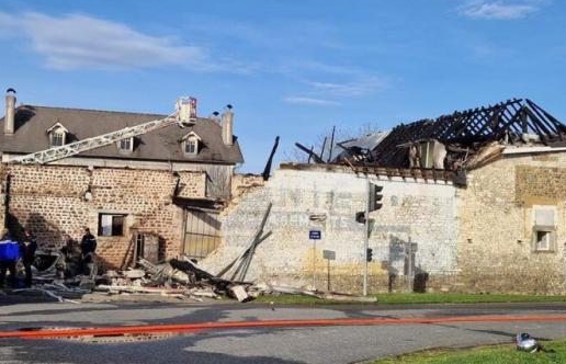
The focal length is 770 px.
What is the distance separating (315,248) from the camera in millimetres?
27960

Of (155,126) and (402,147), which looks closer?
(402,147)

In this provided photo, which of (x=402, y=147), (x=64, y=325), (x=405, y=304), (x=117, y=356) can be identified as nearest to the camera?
(x=117, y=356)

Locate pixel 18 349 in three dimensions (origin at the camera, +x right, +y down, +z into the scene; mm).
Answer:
(-3475, 2195, 9993)

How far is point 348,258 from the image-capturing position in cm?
2832

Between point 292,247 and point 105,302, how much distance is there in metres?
10.2

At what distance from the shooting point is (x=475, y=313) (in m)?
19.1

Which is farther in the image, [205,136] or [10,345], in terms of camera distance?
[205,136]

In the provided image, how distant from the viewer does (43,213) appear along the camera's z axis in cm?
2749

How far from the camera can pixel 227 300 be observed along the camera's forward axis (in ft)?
69.5

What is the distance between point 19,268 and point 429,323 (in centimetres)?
1467

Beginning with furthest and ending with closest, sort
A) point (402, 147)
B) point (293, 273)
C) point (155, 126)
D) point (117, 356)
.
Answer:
point (155, 126) → point (402, 147) → point (293, 273) → point (117, 356)

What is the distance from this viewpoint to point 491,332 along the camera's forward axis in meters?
14.5

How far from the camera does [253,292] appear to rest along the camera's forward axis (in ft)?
73.9

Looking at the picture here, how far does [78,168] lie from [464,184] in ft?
48.2

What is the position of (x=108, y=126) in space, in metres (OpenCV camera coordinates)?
(-13.90, -4.40, 60.84)

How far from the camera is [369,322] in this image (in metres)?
15.4

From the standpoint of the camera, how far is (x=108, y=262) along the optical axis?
92.8 feet

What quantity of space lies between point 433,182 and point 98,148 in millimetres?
34395

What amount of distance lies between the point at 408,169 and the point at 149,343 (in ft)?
65.3

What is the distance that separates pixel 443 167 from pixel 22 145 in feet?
118

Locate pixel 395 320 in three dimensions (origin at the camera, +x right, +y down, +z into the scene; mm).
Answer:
(2326, 2873, 15982)

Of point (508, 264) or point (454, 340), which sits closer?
point (454, 340)
